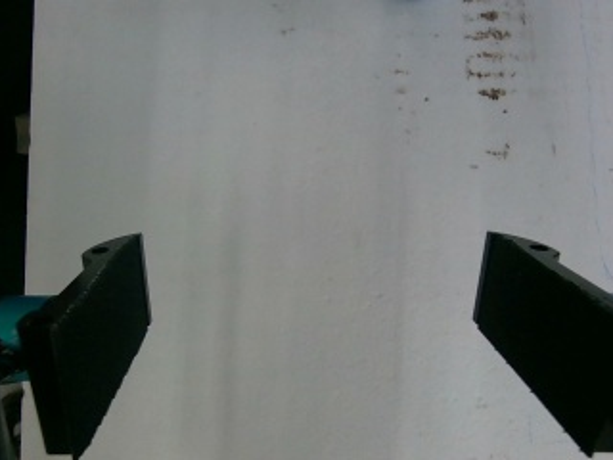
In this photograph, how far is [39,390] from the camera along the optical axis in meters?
0.061

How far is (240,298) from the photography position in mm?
200

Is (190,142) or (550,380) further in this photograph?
(190,142)

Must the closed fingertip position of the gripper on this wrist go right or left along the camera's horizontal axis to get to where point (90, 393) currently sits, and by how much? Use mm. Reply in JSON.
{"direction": "left", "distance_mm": 37}

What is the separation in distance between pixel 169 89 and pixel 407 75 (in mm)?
125

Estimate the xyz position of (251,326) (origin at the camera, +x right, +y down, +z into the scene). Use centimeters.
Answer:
(-2.7, 4.7, 20.0)

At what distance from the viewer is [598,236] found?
250 millimetres

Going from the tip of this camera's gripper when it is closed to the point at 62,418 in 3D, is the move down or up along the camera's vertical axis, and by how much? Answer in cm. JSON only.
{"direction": "down", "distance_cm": 2.4}

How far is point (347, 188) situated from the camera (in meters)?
0.217

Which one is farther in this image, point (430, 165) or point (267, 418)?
point (430, 165)

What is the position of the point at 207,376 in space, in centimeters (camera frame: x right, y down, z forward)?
(-4.7, 6.9, 19.4)

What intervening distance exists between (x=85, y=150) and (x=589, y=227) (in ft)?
0.895

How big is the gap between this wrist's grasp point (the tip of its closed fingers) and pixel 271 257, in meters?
0.094

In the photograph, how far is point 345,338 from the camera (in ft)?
0.691

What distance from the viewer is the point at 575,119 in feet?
0.829

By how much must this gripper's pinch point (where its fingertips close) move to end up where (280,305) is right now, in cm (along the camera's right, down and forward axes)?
(-1.1, 3.1, 9.1)

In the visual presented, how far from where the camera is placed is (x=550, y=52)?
0.252 meters

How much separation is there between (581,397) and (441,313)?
5.84 inches

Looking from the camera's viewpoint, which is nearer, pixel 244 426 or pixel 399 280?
pixel 244 426

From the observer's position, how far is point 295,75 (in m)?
0.214

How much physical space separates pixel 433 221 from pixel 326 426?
4.63 inches

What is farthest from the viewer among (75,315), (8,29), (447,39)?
(8,29)

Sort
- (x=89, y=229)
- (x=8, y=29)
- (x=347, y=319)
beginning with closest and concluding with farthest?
(x=89, y=229), (x=347, y=319), (x=8, y=29)

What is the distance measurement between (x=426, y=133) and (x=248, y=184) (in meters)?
0.100

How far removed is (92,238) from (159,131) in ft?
0.198

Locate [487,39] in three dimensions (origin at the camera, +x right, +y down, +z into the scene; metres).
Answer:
(0.101, -0.107, 0.243)

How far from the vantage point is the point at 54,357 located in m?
0.060
